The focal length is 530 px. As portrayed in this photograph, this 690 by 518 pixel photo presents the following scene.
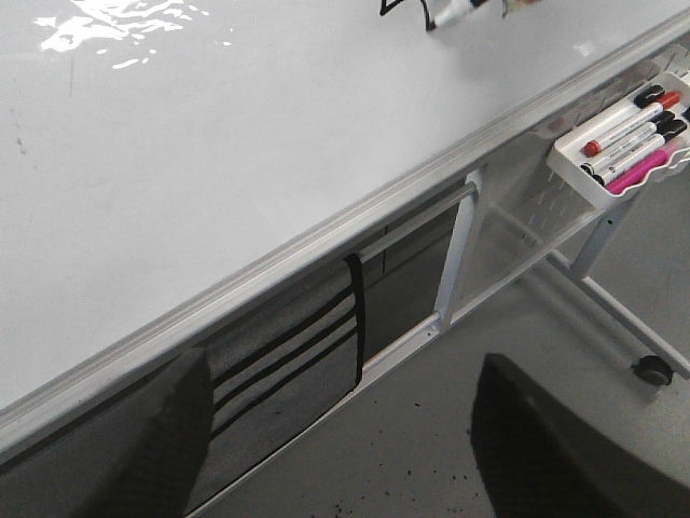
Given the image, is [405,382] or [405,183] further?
[405,382]

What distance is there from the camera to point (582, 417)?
3.537ft

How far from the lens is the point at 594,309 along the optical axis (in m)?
1.216

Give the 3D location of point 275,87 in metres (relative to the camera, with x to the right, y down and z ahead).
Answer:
(-0.038, -0.080, 0.286)

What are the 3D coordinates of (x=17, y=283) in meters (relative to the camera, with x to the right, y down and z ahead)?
(-0.152, 0.021, 0.248)

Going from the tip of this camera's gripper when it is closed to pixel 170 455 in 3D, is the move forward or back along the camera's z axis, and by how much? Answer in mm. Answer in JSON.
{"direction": "back", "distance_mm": 27}

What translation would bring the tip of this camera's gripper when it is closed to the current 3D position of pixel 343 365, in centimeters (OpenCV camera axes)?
(-0.2, 10.3, 44.9)

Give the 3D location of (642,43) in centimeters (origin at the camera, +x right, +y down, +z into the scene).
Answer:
(23.2, -15.2, 42.1)

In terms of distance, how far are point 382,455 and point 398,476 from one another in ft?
0.154

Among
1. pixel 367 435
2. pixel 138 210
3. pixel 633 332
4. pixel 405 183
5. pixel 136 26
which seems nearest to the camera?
pixel 136 26

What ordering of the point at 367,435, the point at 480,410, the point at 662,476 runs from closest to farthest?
1. the point at 662,476
2. the point at 480,410
3. the point at 367,435

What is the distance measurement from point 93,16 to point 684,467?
120.7 centimetres

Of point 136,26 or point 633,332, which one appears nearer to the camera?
point 136,26

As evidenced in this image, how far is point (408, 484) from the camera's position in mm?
1005

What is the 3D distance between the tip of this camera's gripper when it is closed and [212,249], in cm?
19.2

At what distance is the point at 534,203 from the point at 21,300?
0.545 meters

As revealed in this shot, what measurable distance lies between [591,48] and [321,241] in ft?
0.831

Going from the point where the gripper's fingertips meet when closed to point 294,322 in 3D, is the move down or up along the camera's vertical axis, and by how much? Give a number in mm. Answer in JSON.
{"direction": "down", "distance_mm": 36}

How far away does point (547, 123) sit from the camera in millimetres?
411

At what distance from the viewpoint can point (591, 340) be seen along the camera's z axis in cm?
117.4

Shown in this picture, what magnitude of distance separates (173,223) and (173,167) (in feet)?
0.096

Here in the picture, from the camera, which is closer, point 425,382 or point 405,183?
point 405,183

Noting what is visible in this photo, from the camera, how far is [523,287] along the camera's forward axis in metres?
1.251

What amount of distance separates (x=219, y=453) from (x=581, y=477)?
1.626 ft

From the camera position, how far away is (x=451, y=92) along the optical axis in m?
0.346

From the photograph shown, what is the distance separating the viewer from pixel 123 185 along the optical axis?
0.853ft

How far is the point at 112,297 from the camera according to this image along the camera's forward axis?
272 mm
